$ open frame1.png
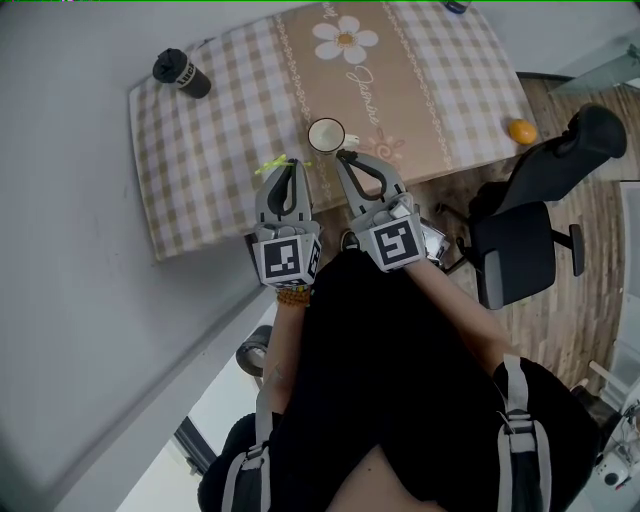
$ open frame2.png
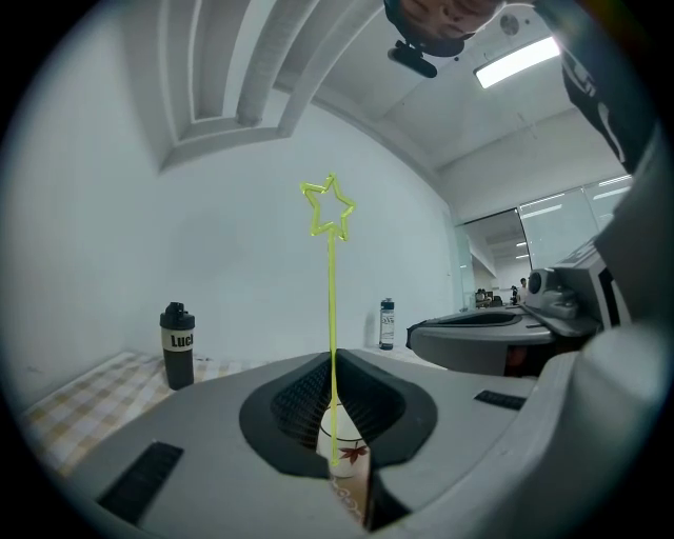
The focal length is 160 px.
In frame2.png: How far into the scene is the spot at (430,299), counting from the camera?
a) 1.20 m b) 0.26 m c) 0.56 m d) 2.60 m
a

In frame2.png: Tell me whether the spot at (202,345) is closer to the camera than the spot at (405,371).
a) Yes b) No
b

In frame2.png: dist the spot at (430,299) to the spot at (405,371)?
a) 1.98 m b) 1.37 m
b

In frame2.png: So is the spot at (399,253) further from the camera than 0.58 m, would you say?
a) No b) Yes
b

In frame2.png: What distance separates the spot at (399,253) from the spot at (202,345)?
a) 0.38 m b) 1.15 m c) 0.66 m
b

